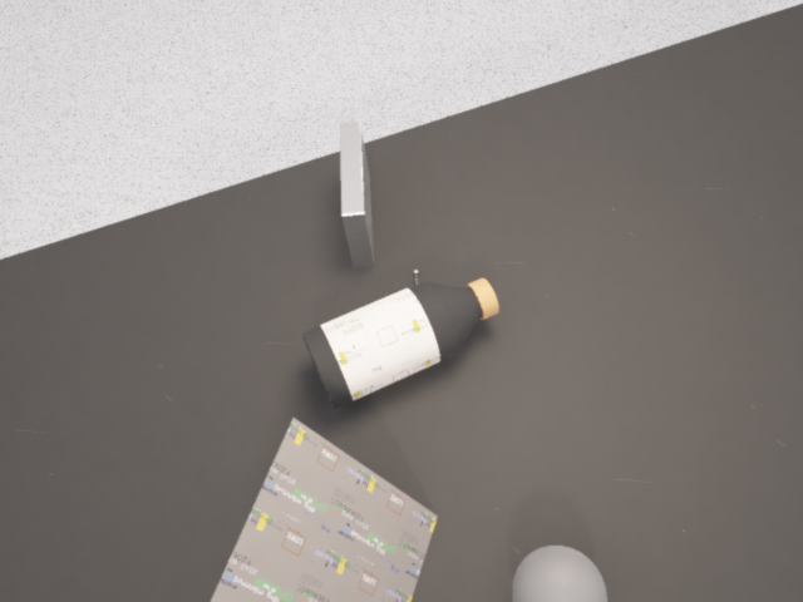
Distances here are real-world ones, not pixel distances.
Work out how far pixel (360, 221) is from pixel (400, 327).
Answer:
10.2 cm
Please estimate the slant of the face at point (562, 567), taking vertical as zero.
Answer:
68°
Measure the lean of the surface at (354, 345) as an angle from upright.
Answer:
73°
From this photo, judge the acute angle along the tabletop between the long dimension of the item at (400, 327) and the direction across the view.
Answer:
25°
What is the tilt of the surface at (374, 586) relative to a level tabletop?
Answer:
53°
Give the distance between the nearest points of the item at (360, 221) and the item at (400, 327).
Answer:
5.9 cm
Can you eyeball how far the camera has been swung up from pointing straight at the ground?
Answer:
33°
